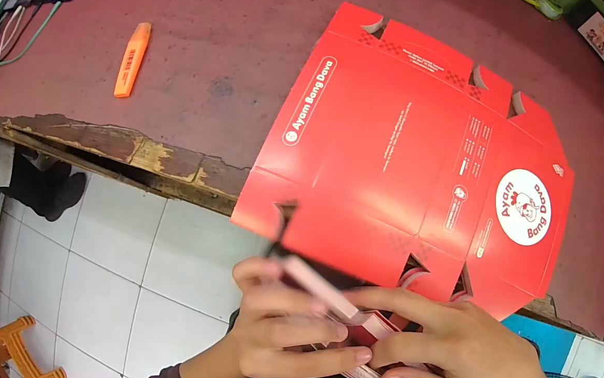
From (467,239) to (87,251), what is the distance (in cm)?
131.0

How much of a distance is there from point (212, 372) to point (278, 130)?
0.24 m

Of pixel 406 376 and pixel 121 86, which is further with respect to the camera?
pixel 121 86

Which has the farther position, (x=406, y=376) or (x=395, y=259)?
(x=395, y=259)

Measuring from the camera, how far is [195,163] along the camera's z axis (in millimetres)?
320

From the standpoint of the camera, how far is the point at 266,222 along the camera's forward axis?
288 mm

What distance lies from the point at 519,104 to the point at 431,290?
0.841ft

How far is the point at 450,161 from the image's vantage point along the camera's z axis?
0.980 feet

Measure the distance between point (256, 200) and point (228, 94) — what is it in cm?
13.1

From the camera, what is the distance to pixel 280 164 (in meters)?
0.30

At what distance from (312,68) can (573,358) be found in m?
1.70

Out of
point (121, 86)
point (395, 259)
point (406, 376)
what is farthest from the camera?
point (121, 86)

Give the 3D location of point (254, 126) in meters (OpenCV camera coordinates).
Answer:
(-0.049, -0.065, 0.328)

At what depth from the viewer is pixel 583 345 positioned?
97.5cm

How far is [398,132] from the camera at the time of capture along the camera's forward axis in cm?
30.3

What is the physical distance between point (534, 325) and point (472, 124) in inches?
41.64

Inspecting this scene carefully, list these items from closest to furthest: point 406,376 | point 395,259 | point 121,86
point 406,376 → point 395,259 → point 121,86

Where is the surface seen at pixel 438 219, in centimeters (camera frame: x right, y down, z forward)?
(13.0, 2.6, 28.7)

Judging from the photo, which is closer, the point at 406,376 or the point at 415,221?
the point at 406,376

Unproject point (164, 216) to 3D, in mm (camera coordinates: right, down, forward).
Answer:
(-504, 83, 1095)

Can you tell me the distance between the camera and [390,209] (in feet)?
0.95

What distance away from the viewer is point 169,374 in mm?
274

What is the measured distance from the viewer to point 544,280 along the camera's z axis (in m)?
0.27
